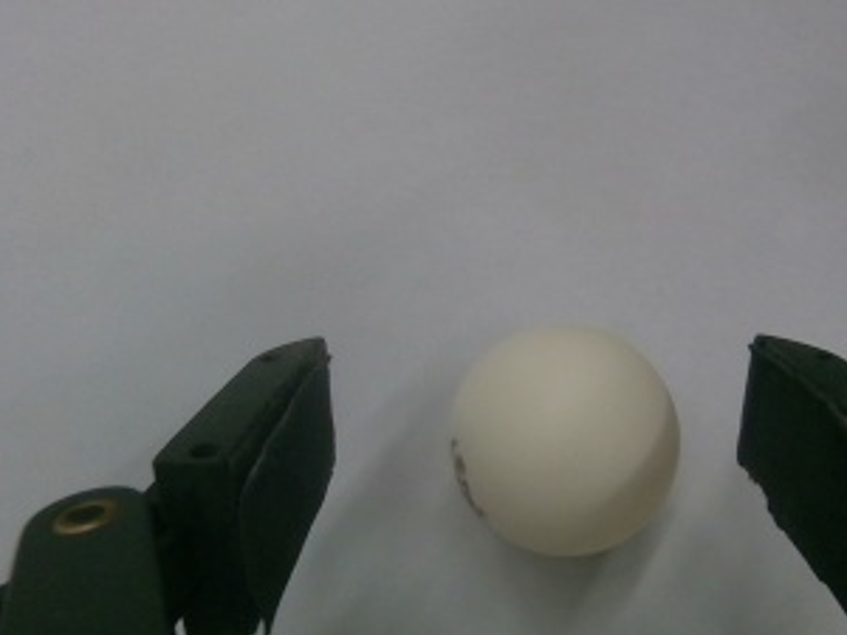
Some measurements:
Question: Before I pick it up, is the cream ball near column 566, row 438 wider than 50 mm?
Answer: no

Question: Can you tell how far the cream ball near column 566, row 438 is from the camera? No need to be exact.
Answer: around 4 in

